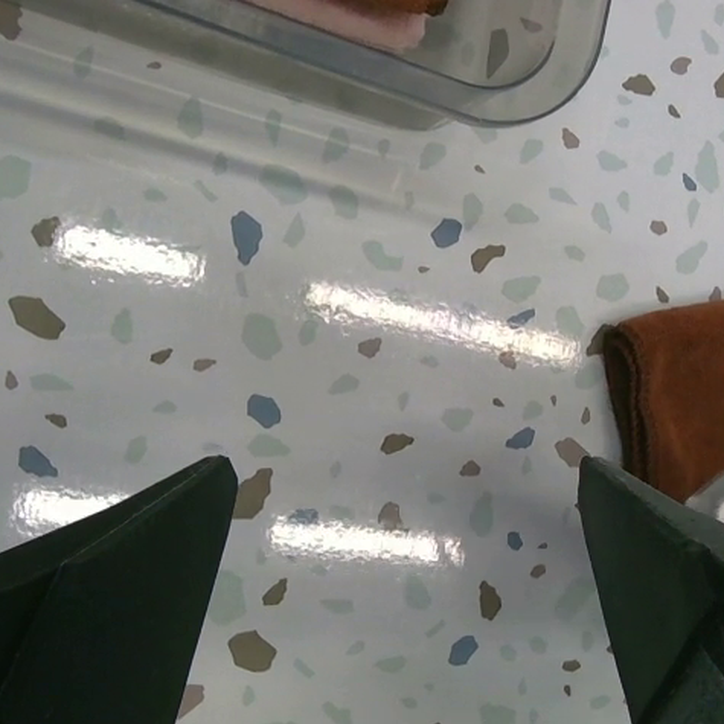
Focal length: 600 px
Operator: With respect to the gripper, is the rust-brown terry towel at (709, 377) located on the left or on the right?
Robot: right
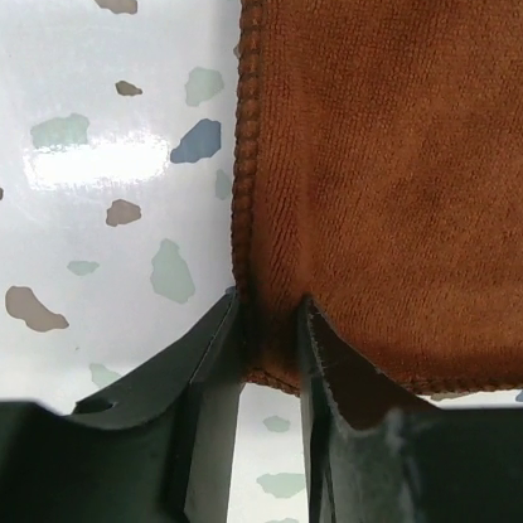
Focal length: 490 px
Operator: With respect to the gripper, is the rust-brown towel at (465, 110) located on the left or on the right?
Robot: right
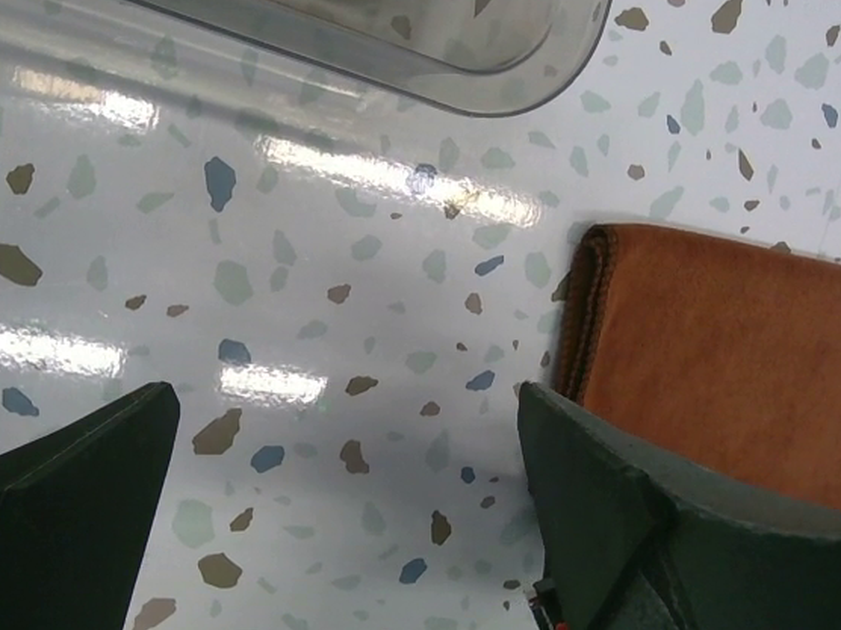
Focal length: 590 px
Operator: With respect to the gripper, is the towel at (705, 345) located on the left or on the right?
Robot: right
